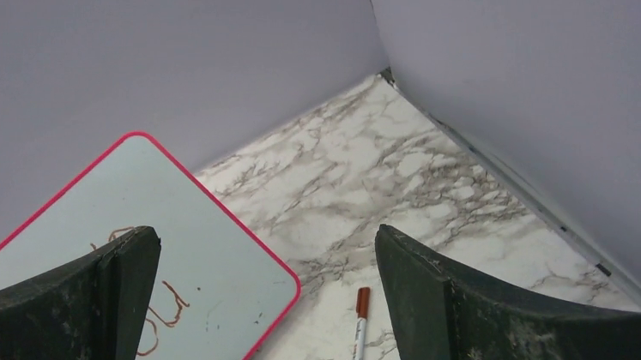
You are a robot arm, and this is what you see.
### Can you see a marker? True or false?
true

